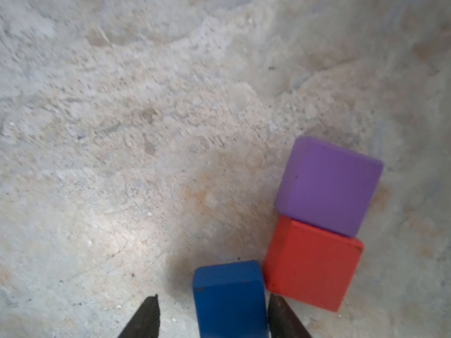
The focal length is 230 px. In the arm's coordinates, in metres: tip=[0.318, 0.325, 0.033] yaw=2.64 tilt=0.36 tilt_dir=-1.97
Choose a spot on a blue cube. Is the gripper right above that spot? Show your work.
Blue cube: pixel (230, 307)
Where the gripper would land: (210, 310)
Error right in the picture ≈ 0.008 m
Error up in the picture ≈ 0.002 m
Picture right, in the arm's axes = (cos(yaw), sin(yaw)) = (cos(2.64), sin(2.64)) = (-0.877, 0.481)
Picture up, in the arm's axes = (-sin(yaw), cos(yaw)) = (-0.481, -0.877)
Move = error right × picture right + error up × picture up = 0.008 × (-0.877, 0.481) + 0.002 × (-0.481, -0.877) = (-0.008, 0.002) m
New position = tip + move = (0.318, 0.325) + (-0.008, 0.002) = (0.310, 0.327) m
Distance to move = √((-0.008)² + 0.002²) = 0.008 m
Lined up (within 0.02 m)? 0.008 < 0.02, so yes
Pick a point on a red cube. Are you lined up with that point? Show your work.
Red cube: pixel (312, 265)
Where the gripper would land: (210, 310)
Error right in the picture ≈ 0.040 m
Error up in the picture ≈ 0.020 m
Picture right, in the arm's axes = (cos(yaw), sin(yaw)) = (cos(2.64), sin(2.64)) = (-0.877, 0.481)
Picture up, in the arm's axes = (-sin(yaw), cos(yaw)) = (-0.481, -0.877)
Move = error right × picture right + error up × picture up = 0.040 × (-0.877, 0.481) + 0.020 × (-0.481, -0.877) = (-0.045, 0.002) m
New position = tip + move = (0.318, 0.325) + (-0.045, 0.002) = (0.273, 0.327) m
Distance to move = √((-0.045)² + 0.002²) = 0.045 m
Lined up (within 0.02 m)? 0.045 ≥ 0.02, so no
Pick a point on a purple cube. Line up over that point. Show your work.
Purple cube: pixel (327, 186)
Where the gripper would land: (210, 310)
Error right in the picture ≈ 0.044 m
Error up in the picture ≈ 0.049 m
Picture right, in the arm's axes = (cos(yaw), sin(yaw)) = (cos(2.64), sin(2.64)) = (-0.877, 0.481)
Picture up, in the arm's axes = (-sin(yaw), cos(yaw)) = (-0.481, -0.877)
Move = error right × picture right + error up × picture up = 0.044 × (-0.877, 0.481) + 0.049 × (-0.481, -0.877) = (-0.062, -0.022) m
New position = tip + move = (0.318, 0.325) + (-0.062, -0.022) = (0.256, 0.303) m
Distance to move = √((-0.062)² + (-0.022)²) = 0.066 m
Already lined up (within 0.02 m)? 0.066 ≥ 0.02, so no
